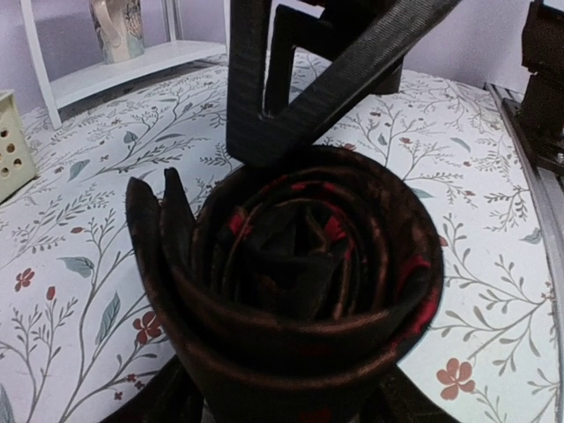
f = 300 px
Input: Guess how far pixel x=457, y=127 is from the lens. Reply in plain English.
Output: 26.8 cm, roughly.
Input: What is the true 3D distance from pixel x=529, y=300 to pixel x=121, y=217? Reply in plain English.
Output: About 24.2 cm.
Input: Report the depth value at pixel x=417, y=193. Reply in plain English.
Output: It's 18.4 cm away.
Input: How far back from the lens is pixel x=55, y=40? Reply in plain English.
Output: Its depth is about 41.7 cm.
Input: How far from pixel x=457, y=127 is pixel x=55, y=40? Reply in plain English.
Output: approx 69.1 cm
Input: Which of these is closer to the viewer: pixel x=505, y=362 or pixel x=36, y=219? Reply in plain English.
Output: Pixel x=505, y=362 is closest.
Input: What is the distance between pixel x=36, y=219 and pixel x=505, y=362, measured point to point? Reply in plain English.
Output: About 29.4 cm.
